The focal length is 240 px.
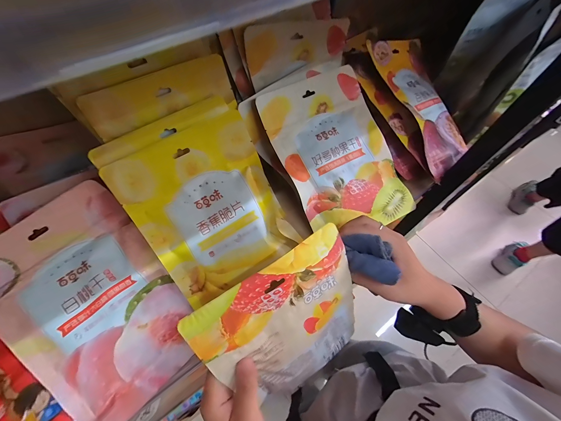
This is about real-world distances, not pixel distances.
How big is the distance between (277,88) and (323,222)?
212 mm

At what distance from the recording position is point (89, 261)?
282 mm

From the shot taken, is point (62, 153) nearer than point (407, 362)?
Yes

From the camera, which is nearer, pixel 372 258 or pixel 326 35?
pixel 372 258

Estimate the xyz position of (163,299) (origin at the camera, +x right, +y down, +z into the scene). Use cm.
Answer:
(-14.3, 10.9, 29.0)

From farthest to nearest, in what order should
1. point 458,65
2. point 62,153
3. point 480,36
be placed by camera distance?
point 458,65 > point 480,36 > point 62,153

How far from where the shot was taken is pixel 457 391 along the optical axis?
236 millimetres

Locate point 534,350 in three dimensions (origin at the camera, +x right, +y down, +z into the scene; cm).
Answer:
(27.0, 14.9, 25.3)

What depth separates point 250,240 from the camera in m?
0.300

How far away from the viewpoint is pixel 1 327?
24.9 cm

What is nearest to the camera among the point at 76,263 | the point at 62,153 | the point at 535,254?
the point at 76,263

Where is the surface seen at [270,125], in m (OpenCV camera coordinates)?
(-0.014, -0.122, 0.341)

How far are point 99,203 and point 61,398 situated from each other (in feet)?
0.680

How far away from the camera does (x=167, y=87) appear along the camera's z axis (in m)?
0.297

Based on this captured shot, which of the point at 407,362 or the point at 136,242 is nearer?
the point at 136,242

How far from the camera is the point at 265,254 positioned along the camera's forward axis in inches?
11.90

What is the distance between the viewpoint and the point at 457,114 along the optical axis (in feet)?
1.526

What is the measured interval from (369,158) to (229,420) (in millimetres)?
359

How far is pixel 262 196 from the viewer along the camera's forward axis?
321 mm

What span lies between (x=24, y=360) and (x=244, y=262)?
241 mm

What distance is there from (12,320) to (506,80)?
72.8 centimetres

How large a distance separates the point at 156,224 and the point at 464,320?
38.9 cm

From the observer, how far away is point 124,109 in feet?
0.911
